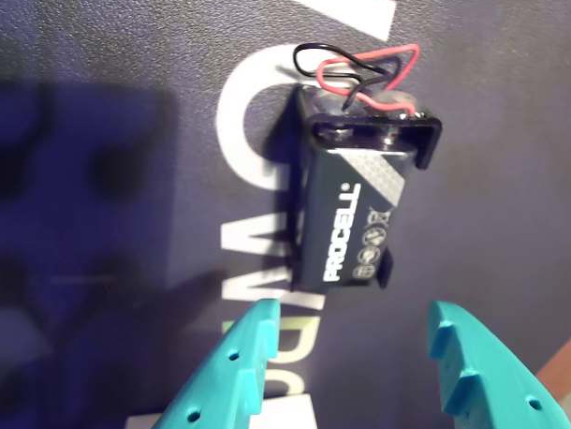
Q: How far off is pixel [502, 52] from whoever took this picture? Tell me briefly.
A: 13.1 cm, roughly.
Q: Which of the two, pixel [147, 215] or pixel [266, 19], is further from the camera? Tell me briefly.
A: Pixel [147, 215] is farther.
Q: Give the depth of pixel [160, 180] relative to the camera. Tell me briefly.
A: I'd estimate 12.5 cm.
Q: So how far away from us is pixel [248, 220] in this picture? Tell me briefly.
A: It's about 14.0 cm away.
